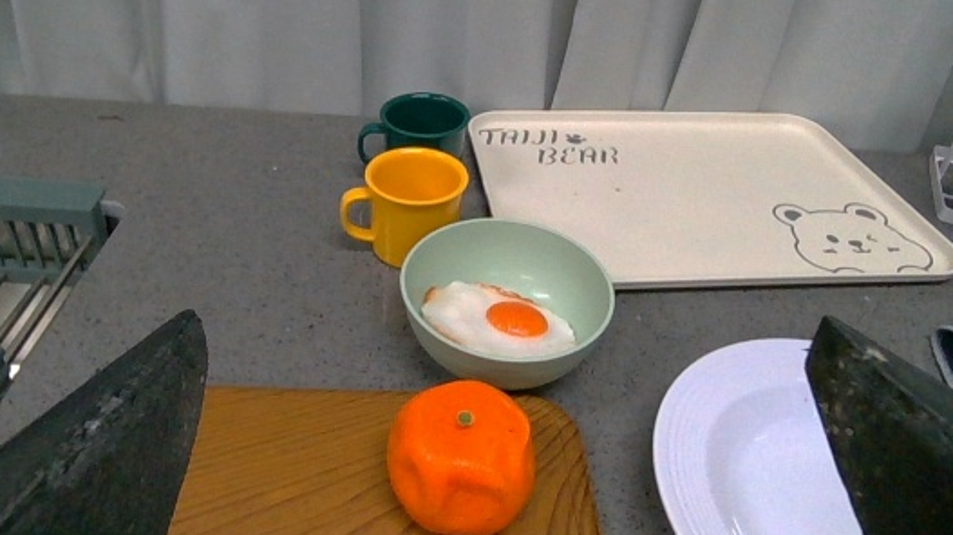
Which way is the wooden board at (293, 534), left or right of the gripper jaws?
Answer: left
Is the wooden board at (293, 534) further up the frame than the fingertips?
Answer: no
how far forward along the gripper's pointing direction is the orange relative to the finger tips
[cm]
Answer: 15.1
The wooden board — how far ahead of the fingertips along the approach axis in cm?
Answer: 15.0
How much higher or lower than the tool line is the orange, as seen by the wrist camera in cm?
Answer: 19.8 down
